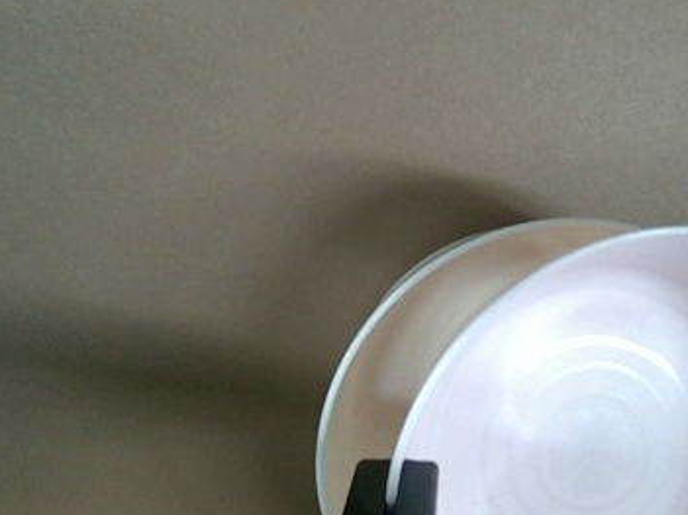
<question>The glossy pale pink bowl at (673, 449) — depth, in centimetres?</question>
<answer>About 20.7 centimetres</answer>
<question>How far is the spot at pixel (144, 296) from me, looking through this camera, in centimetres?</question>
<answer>About 21.5 centimetres</answer>
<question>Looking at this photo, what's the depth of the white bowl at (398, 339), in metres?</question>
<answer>About 0.212 metres</answer>
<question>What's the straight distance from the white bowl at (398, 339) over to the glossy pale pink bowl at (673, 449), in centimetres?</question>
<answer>About 8.5 centimetres</answer>
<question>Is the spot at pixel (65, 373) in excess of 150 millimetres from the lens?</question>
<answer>Yes</answer>
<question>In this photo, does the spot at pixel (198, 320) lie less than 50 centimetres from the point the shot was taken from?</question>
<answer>Yes</answer>
